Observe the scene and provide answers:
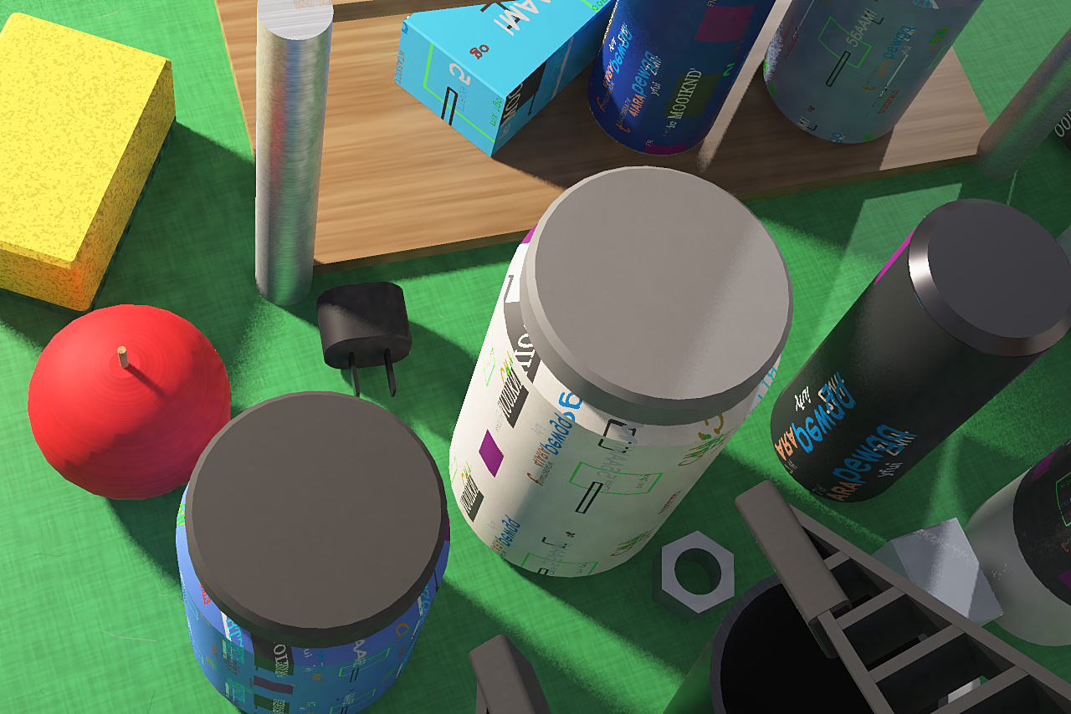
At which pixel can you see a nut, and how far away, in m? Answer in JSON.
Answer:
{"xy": [706, 558], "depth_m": 0.500}

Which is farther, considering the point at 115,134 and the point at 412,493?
the point at 115,134

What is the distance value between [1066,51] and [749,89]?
124 millimetres

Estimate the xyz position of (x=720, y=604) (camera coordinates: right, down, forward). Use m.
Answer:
(0.064, 0.086, 0.494)

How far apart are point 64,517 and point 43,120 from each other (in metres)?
0.136

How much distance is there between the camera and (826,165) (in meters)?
0.582

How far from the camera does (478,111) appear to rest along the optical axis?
537 mm

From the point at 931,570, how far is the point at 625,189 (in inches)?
7.76

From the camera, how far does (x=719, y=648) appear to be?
0.390m

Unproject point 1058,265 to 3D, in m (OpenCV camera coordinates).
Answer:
(0.155, -0.027, 0.423)

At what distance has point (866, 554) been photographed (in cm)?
20.0

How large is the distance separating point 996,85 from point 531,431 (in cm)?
33.4

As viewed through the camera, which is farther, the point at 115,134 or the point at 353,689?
the point at 115,134

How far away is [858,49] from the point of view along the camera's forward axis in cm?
53.2

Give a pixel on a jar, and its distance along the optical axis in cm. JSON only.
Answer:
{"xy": [310, 553], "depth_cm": 37.2}

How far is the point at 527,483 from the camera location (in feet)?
1.408

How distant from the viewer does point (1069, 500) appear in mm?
456

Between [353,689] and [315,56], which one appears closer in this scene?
[315,56]

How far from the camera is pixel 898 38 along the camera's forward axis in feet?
1.710
